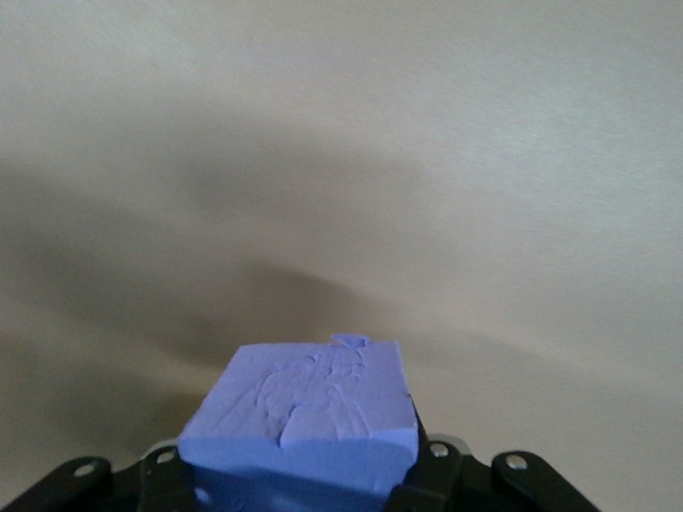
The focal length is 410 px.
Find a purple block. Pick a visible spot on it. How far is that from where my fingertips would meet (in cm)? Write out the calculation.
Where the fingertips would meet: pixel (316, 408), depth: about 16.4 cm
Purple block: pixel (304, 426), depth: about 10.4 cm
Ahead = object depth - fingertip depth = 10.4 - 16.4 = -6.0 cm
Right of the fingertips: about 0.1 cm
Down from the fingertips: about -1.7 cm
Distance = sqrt(ahead^2 + right^2 + down^2) = sqrt((-6.0)^2 + 0.1^2 + (-1.7)^2) = 6.2 cm
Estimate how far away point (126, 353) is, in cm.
26.2
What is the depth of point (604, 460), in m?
0.245
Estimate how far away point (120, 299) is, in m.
0.253
